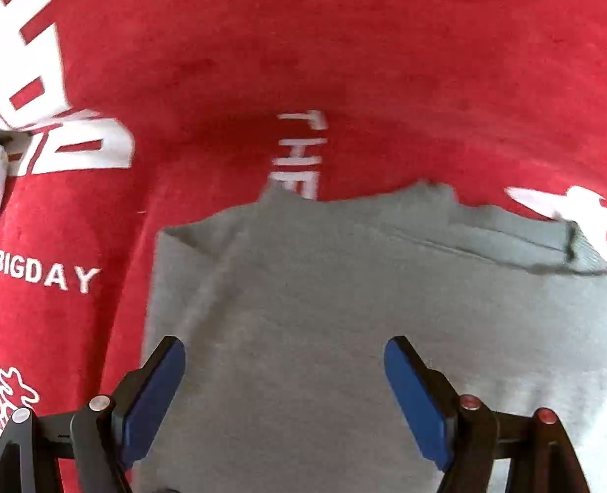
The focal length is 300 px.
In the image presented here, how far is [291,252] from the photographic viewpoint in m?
0.181

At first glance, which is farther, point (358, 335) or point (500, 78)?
point (358, 335)

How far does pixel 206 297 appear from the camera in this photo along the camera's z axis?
0.588 ft

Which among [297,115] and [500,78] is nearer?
[500,78]

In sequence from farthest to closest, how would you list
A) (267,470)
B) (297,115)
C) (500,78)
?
(297,115) → (267,470) → (500,78)

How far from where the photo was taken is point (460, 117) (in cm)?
13.2

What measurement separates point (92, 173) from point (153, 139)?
81 millimetres

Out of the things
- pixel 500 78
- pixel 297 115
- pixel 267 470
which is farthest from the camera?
pixel 297 115

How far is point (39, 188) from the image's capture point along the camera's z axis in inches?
9.96

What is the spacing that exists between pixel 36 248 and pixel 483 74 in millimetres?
394

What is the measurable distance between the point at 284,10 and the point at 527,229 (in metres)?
0.199

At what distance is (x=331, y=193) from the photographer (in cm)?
20.4

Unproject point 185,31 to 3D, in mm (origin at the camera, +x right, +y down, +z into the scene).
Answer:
(-57, -109, 116)

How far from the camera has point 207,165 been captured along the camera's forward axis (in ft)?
0.773

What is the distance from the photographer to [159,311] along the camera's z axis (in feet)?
0.565

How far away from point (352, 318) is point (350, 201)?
0.073 metres

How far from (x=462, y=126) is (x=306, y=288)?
13.1cm

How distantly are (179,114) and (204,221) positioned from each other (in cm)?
8.4

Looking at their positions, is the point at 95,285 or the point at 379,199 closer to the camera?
the point at 379,199

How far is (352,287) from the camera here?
0.171 m

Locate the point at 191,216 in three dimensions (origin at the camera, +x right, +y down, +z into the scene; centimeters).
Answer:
(-8.7, -2.4, 22.5)

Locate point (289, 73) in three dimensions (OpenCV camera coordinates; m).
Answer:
(-0.006, -0.087, 0.135)

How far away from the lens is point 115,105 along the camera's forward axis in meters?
0.184
